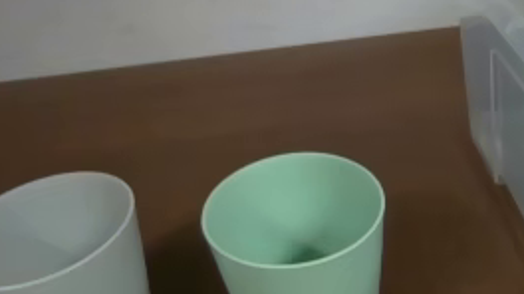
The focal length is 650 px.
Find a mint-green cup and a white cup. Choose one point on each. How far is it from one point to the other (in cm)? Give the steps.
Mint-green cup: at (296, 209), depth ≈ 31.5 cm
White cup: at (44, 255), depth ≈ 31.1 cm
Difference across the image ≈ 12.4 cm
Depth difference = 31.5 − 31.1 = 0.4 cm
Straight-line distance = √(difference across the image² + depth difference²) = √(12.4² + 0.4²) = 12.4 cm
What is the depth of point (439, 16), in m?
0.635
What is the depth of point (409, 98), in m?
0.516
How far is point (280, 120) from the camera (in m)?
0.506
